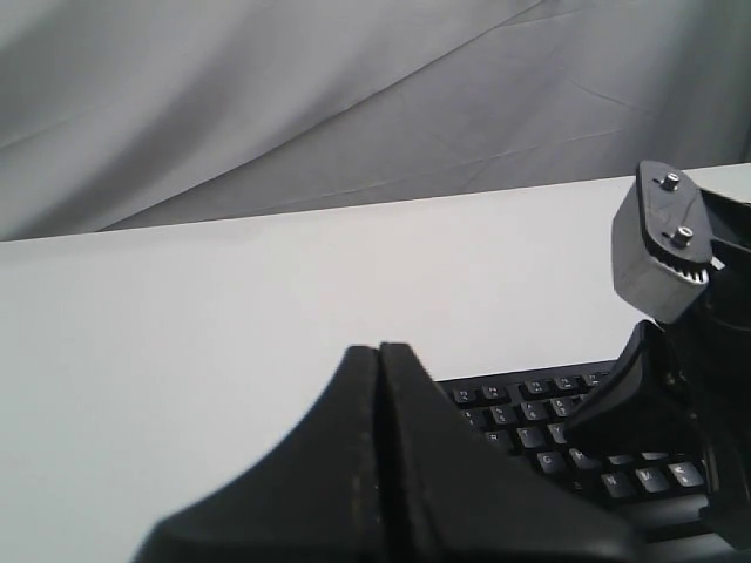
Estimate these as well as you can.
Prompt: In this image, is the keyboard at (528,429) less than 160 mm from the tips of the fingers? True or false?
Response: False

